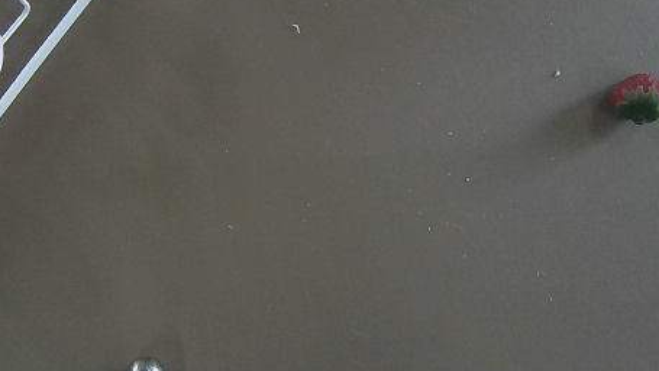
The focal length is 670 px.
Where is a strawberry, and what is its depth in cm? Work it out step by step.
Location: (640, 96)
Endpoints: (639, 74), (639, 123)
Size in the image = 123 - 74 = 49 px
Physical size ~ 3.2 cm
Distance from the camera = focal length * physical size / size in the image = 670 * 3.2 / 49 = 43.8 cm
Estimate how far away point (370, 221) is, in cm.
42.9
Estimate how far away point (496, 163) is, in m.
0.439
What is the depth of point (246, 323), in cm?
41.5
